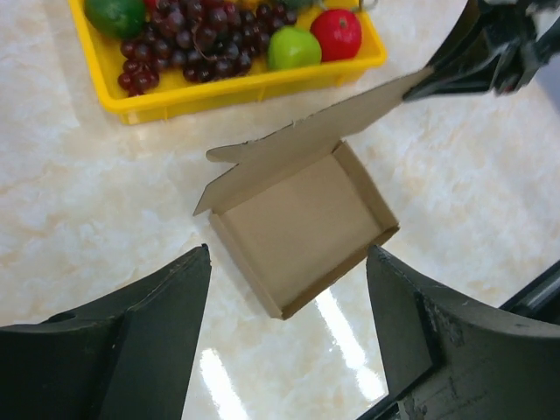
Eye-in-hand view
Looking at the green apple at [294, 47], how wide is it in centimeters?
7
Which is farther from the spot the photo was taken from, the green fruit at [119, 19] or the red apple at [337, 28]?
red apple
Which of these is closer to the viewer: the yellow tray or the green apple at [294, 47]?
yellow tray
